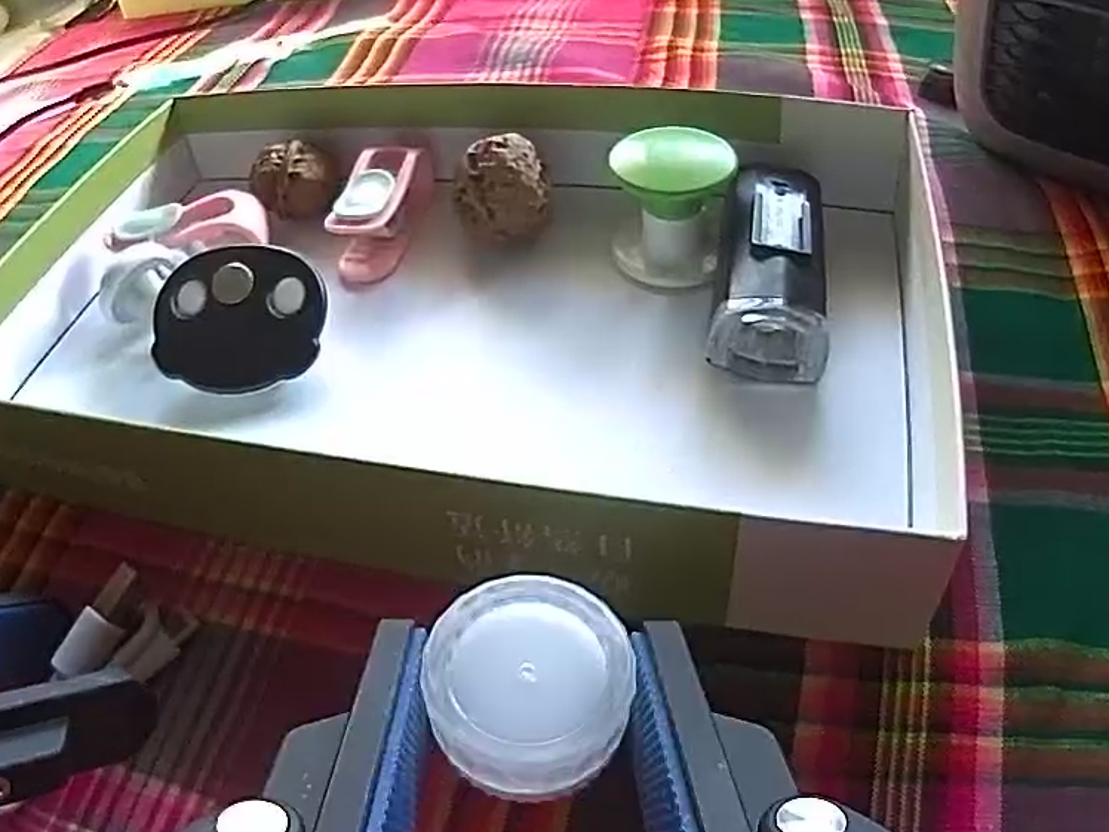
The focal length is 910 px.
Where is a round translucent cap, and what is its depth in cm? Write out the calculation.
Location: (528, 666)
Edges: (527, 574), (527, 798)
Size in the image = 798 - 574 = 224 px
True size ≈ 2.9 cm
Depth = focal length × true size / size in the image = 910 × 2.9 / 224 = 11.8 cm
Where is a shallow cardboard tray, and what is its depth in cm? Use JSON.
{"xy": [495, 411], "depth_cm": 21.1}
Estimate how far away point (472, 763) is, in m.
0.106
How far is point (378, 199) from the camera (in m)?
0.242
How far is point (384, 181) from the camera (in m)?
0.248
